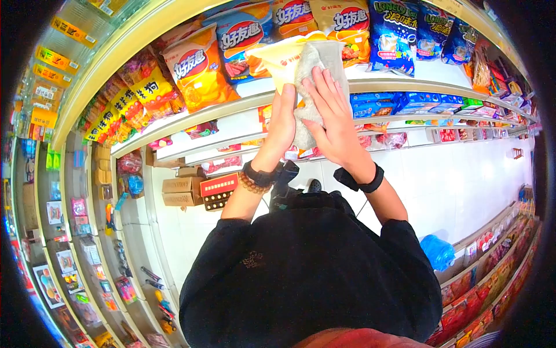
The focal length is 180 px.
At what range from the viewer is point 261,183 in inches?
13.94

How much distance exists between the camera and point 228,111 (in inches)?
19.19

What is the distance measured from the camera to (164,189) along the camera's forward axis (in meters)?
1.45

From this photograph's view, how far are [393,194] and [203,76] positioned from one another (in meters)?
0.52

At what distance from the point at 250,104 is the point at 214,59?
0.17m

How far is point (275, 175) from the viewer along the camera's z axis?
1.200 ft

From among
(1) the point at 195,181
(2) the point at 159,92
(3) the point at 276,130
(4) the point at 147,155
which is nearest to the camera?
(3) the point at 276,130

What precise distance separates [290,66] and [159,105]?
1.284 feet

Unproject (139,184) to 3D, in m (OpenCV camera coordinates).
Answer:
(-1.543, 0.092, 1.624)

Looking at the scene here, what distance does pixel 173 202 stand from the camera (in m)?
1.44

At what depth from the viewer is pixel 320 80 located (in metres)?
0.25

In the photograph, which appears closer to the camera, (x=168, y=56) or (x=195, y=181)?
(x=168, y=56)

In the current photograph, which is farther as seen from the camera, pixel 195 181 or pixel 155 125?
pixel 195 181

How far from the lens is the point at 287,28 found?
0.31 metres

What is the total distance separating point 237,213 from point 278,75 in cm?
28.9

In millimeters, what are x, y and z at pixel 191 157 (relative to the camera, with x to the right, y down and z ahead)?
(-579, -131, 1156)

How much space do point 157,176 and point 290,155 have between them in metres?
1.67

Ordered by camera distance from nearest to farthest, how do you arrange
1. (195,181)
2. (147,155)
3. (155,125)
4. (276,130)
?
(276,130) → (155,125) → (147,155) → (195,181)

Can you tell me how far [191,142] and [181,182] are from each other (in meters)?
0.64

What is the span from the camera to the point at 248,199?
36.9 cm

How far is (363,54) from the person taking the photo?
13.01 inches

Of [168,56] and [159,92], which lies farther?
[159,92]

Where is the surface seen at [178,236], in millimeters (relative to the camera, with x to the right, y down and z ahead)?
(-1166, 731, 1861)
